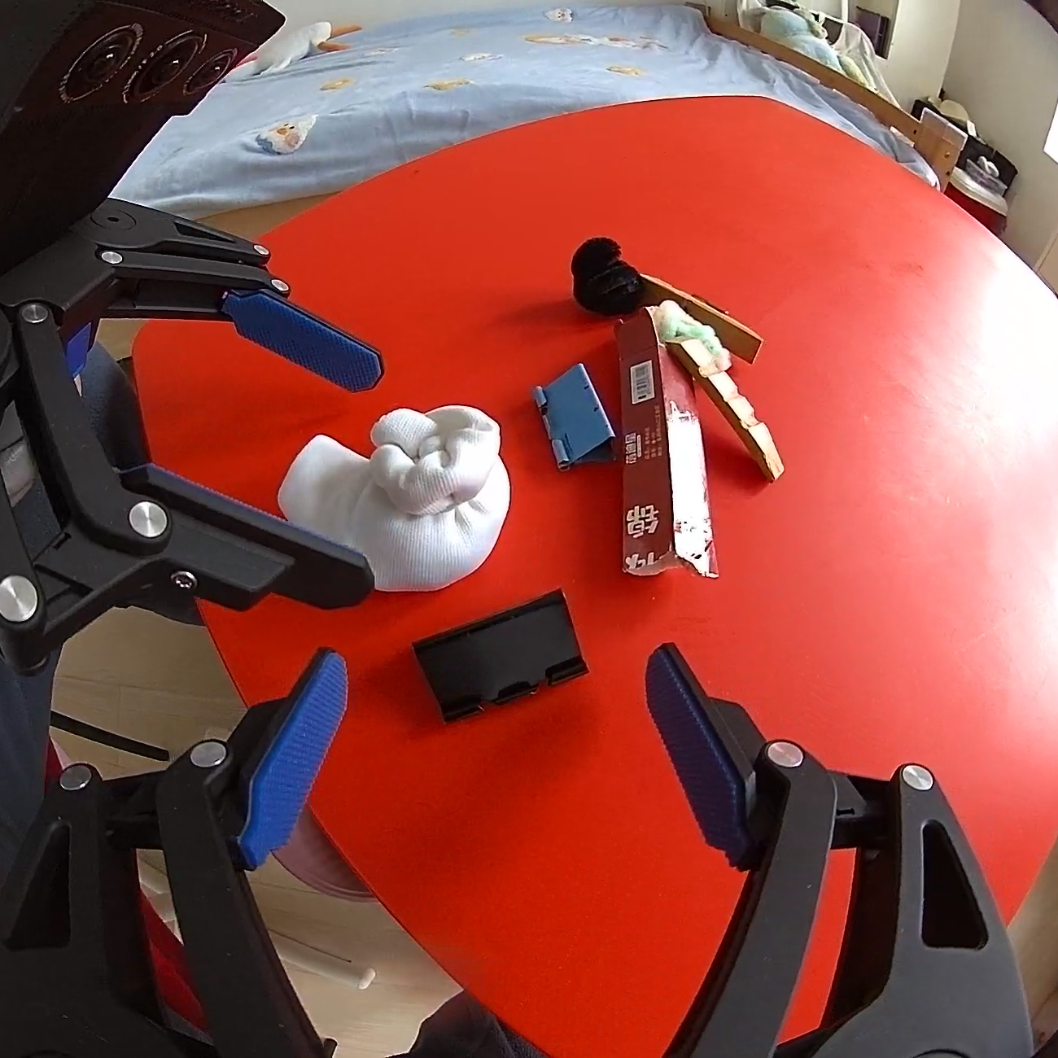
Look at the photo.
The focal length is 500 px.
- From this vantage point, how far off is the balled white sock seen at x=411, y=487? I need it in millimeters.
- Roughly 112 millimeters from the viewpoint.
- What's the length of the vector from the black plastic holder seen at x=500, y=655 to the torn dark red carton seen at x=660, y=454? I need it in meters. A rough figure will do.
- Close to 0.07 meters.
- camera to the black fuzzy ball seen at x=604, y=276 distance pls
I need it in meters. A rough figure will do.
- Around 0.17 meters.
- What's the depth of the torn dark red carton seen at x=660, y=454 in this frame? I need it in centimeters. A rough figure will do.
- About 14 centimeters.
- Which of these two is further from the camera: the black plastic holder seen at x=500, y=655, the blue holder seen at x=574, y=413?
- the blue holder
